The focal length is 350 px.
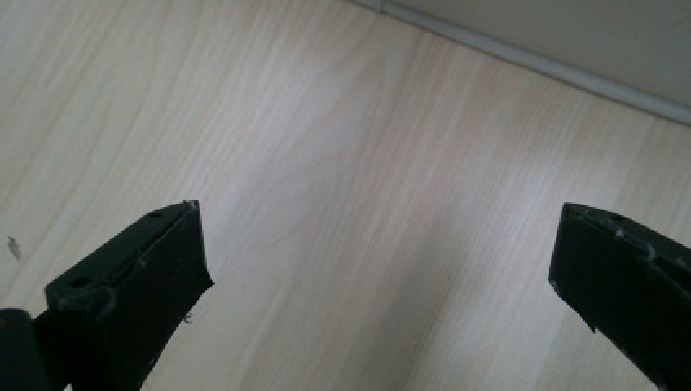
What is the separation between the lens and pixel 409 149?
0.181 metres

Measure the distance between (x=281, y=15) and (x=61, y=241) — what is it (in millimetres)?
182

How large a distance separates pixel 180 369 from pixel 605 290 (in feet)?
0.613

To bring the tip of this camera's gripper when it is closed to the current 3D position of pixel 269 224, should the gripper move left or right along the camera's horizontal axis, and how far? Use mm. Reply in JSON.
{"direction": "left", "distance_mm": 49}

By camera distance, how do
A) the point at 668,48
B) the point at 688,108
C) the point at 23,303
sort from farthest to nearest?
the point at 23,303 → the point at 688,108 → the point at 668,48

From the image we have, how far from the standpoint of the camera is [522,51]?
0.570 ft

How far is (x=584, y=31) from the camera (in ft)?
0.468

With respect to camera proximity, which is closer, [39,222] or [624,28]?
[624,28]

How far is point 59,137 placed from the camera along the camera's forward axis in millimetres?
213

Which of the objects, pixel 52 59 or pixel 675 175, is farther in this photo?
pixel 52 59

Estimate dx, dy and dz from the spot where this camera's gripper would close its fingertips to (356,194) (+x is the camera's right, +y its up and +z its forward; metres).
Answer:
(-0.004, 0.007, 0.069)

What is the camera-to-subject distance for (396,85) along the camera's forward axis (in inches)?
7.39

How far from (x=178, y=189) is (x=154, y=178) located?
0.017 m

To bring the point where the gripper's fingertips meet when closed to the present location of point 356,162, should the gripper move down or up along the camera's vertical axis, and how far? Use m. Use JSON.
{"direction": "up", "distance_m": 0.024}

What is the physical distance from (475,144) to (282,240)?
0.109 metres

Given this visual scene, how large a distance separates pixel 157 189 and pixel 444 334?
0.170m

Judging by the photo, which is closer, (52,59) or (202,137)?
(202,137)

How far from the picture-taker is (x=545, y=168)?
0.559 feet

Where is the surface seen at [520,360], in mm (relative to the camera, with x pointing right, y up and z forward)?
(80, -75, 158)

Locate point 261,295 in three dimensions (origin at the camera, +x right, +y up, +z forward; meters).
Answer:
(-0.042, -0.051, 0.179)

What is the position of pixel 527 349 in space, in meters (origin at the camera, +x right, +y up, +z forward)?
(0.083, -0.070, 0.159)

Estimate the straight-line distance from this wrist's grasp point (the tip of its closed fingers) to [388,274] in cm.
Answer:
6.9

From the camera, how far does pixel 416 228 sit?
6.86 inches

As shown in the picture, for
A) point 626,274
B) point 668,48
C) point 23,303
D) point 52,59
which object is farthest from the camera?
point 52,59

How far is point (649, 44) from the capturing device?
0.438 feet

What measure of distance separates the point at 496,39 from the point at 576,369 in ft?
0.520

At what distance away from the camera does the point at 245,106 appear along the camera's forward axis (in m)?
0.198
